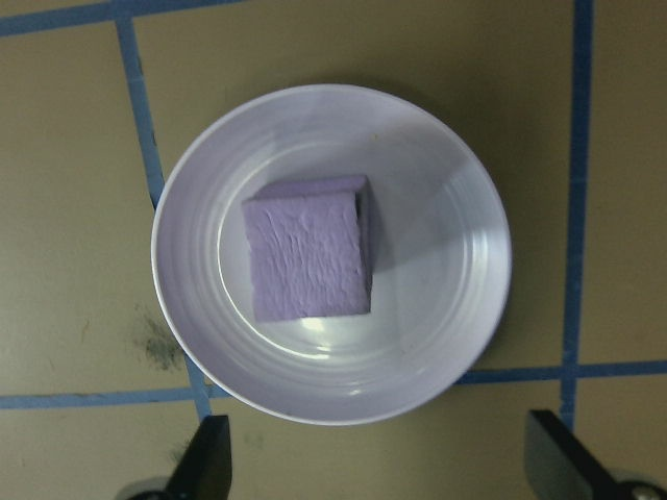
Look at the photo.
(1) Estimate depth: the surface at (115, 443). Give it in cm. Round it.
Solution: 34 cm.
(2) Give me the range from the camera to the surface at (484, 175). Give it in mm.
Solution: I'd estimate 251 mm.
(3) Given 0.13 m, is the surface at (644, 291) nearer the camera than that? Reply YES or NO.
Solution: NO
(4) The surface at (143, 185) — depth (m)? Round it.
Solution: 0.29 m.
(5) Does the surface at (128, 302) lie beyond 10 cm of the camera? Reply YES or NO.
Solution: YES
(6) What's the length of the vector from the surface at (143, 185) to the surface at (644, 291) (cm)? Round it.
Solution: roughly 31 cm
